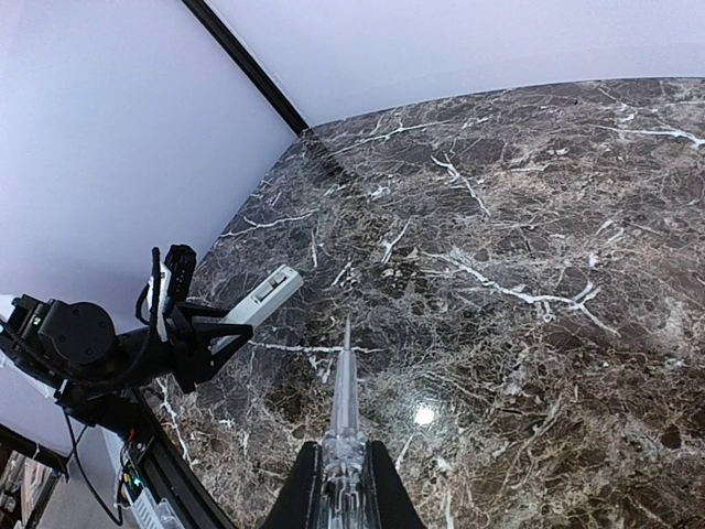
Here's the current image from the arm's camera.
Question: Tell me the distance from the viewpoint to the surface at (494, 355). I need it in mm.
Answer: 295 mm.

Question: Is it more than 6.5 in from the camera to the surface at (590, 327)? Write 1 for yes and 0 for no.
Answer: 1

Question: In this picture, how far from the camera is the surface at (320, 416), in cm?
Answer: 35.9 cm.

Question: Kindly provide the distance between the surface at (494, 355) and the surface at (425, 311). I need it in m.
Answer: 0.089 m.

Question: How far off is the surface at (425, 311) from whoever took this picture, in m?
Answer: 0.366 m.

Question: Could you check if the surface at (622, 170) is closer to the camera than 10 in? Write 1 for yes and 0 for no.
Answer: 0

